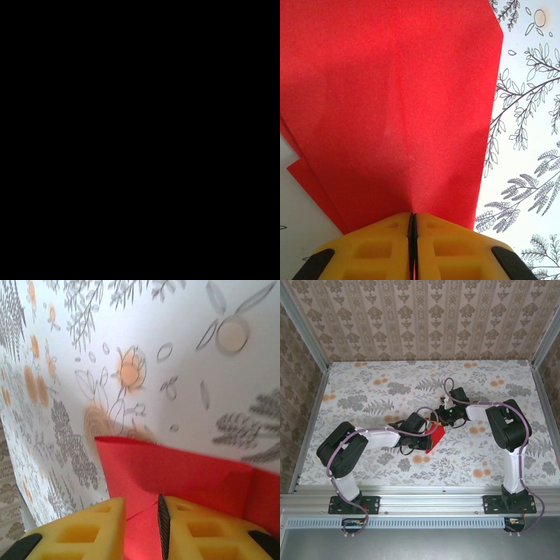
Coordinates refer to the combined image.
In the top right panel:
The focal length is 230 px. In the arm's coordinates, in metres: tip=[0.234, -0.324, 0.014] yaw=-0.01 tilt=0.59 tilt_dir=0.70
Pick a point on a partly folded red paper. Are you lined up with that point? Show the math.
Partly folded red paper: pixel (395, 105)
Where the gripper would land: (411, 222)
Offset right in the image ≈ -0.006 m
Offset up in the image ≈ 0.048 m
Image right, in the arm's axes = (cos(yaw), sin(yaw)) = (cos(-0.01), sin(-0.01)) = (1.000, -0.010)
Image up, in the arm's axes = (-sin(yaw), cos(yaw)) = (0.010, 1.000)
Move = offset right × image right + offset up × image up = -0.006 × (1.000, -0.010) + 0.048 × (0.010, 1.000) = (-0.006, 0.048) m
Goal = tip + move = (0.234, -0.324) + (-0.006, 0.048) = (0.228, -0.276) m
Distance to move = √((-0.006)² + 0.048²) = 0.048 m
Lined up (within 0.02 m)? 0.048 ≥ 0.02, so no
